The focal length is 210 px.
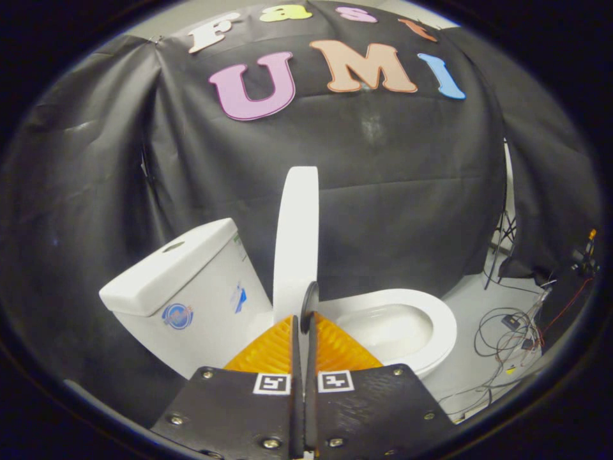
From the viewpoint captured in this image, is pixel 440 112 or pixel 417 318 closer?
pixel 417 318

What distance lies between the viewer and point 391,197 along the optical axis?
703mm

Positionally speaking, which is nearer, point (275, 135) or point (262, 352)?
point (262, 352)

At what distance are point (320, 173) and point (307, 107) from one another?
28.2 cm

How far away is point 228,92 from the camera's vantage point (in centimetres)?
57.7

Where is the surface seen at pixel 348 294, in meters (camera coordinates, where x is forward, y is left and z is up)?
(0.848, -0.184, -0.318)

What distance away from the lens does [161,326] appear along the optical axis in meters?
0.18

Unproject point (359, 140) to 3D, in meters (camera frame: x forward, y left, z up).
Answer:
(0.644, -0.181, 0.354)

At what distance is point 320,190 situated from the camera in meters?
0.71

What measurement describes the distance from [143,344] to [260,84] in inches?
35.09

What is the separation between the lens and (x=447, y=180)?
65.8cm

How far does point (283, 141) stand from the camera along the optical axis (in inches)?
25.84

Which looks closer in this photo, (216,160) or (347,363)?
(347,363)

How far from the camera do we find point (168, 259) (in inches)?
9.69

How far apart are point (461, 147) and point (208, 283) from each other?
970mm

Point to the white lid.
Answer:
(297, 236)

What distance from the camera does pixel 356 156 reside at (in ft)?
2.18

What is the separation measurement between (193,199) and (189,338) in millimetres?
580
